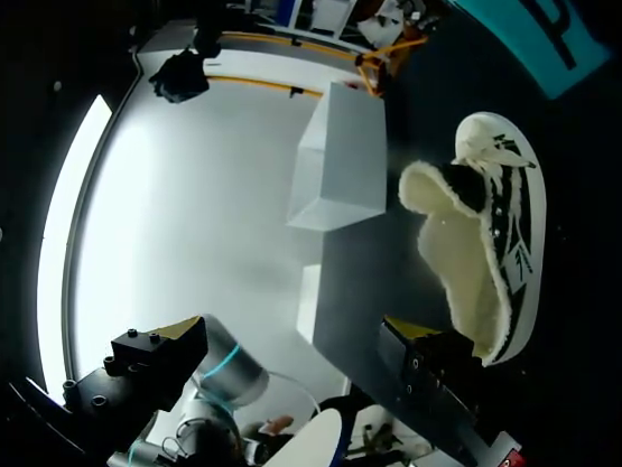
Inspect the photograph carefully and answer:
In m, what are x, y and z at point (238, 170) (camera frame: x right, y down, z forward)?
(-0.536, -0.470, 1.664)

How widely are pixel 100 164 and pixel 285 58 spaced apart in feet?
6.08

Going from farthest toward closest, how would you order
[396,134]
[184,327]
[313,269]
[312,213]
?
[313,269]
[312,213]
[396,134]
[184,327]

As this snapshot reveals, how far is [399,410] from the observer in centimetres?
27.9

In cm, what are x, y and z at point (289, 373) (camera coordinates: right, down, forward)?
(-14.5, 105.3, 155.9)

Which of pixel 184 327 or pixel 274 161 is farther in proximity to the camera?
pixel 274 161

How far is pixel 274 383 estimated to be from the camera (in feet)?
4.97

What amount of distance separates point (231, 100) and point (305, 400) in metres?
2.57

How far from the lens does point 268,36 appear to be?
1.45 meters

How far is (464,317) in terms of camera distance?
0.19m

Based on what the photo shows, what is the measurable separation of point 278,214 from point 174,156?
955 mm

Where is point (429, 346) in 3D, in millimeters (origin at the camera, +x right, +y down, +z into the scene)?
(46, 43, 75)

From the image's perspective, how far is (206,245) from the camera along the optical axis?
5.065ft

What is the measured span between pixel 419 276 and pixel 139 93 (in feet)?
8.37

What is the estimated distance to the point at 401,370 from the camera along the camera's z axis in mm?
81

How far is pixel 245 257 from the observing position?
63.04 inches

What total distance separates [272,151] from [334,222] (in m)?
1.32

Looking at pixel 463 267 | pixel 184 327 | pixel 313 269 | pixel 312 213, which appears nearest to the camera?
pixel 184 327

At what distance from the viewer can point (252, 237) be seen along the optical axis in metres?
1.63

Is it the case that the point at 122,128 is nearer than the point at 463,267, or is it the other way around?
the point at 463,267

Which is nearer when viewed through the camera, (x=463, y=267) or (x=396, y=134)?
(x=463, y=267)

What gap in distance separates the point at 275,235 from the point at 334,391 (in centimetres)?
135.0

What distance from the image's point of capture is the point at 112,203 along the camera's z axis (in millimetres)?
1379
